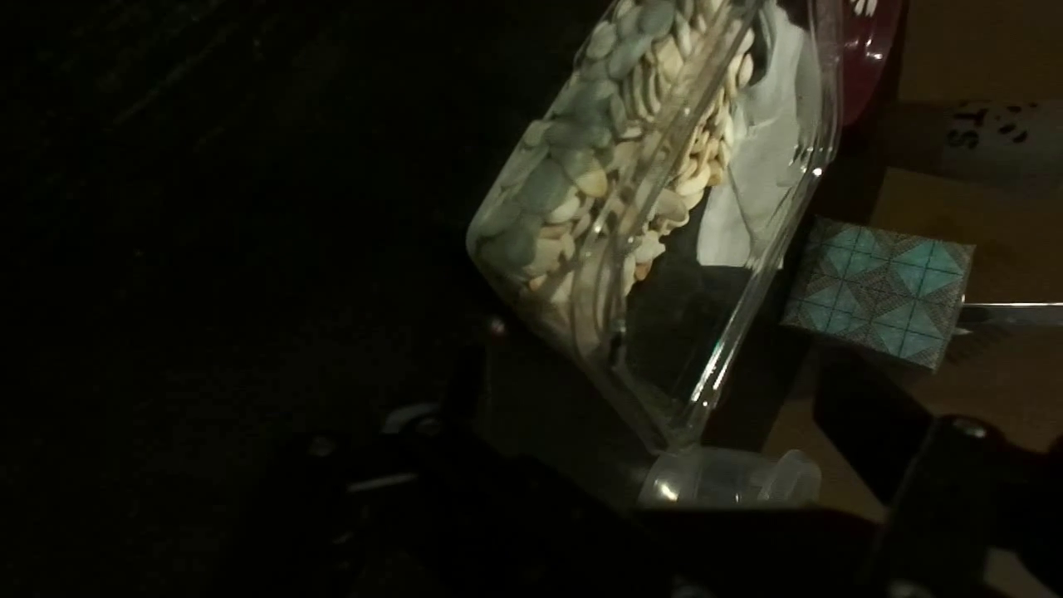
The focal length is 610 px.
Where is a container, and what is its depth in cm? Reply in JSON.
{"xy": [707, 478], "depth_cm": 38.0}
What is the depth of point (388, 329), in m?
0.185
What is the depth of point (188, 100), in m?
0.125
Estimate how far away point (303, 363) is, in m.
0.164
